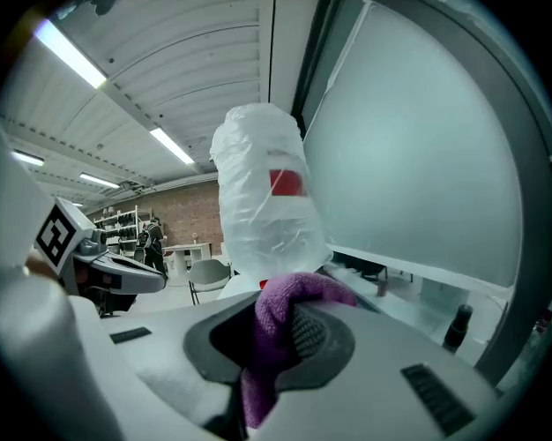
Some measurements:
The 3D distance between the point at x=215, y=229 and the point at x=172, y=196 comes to one hundred seventy-one centimetres.
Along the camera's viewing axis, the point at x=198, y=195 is three hundred thirty-nine centimetres out.
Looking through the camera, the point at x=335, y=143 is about eighty-five centimetres away.
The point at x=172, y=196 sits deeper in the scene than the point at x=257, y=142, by three hundred seven centimetres.
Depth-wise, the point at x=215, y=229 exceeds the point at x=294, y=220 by three hundred fifteen centimetres.
